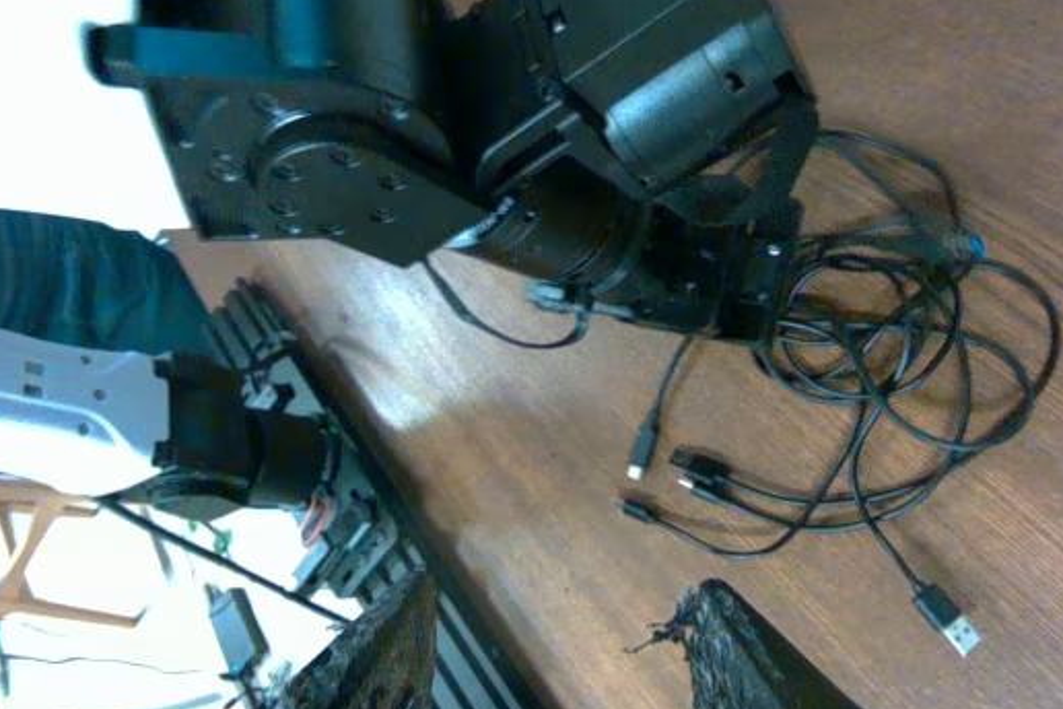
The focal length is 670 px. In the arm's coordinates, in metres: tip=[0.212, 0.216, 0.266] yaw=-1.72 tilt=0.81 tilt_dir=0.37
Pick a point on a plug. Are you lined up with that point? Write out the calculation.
Plug: at (934, 602)
Going straight down, the gripper lands at: (825, 557)
Offset right in the image: about 0.046 m
Offset up in the image: about -0.019 m
Image right, in the arm's axes = (cos(yaw), sin(yaw)) = (cos(-1.72), sin(-1.72)) = (-0.149, -0.989)
Image up, in the arm's axes = (-sin(yaw), cos(yaw)) = (0.989, -0.149)
Move = offset right * image right + offset up * image up = 0.046 * (-0.149, -0.989) + (-0.019) * (0.989, -0.149) = (-0.026, -0.043) m
Goal = tip + move = (0.212, 0.216) + (-0.026, -0.043) = (0.186, 0.173) m
Length of the move = sqrt((-0.026)^2 + (-0.043)^2) = 0.050 m
Lined up (within 0.02 m)? 0.050 >= 0.02, so no
